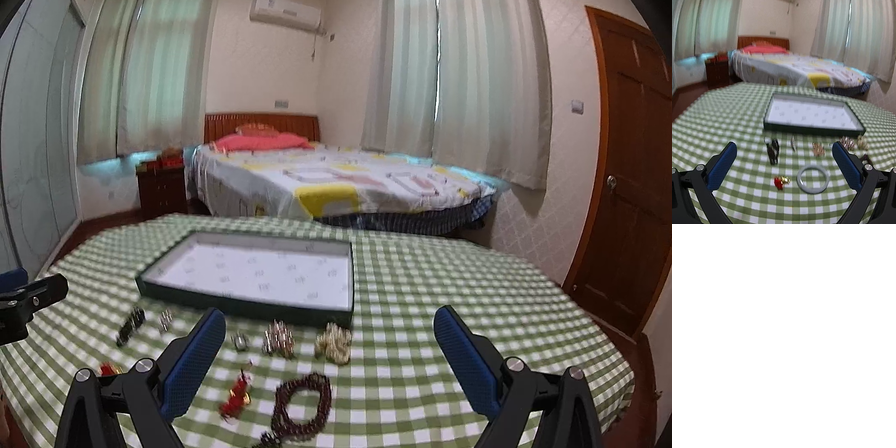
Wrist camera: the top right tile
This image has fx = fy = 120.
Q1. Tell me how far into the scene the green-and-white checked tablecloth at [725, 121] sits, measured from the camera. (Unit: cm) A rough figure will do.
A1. 34

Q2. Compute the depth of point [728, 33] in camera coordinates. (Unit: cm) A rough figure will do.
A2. 172

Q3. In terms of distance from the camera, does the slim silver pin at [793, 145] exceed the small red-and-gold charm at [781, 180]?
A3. yes

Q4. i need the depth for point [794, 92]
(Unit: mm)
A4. 585

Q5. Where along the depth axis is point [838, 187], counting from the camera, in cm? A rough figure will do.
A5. 19

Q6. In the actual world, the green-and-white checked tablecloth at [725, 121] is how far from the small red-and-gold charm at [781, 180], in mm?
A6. 258

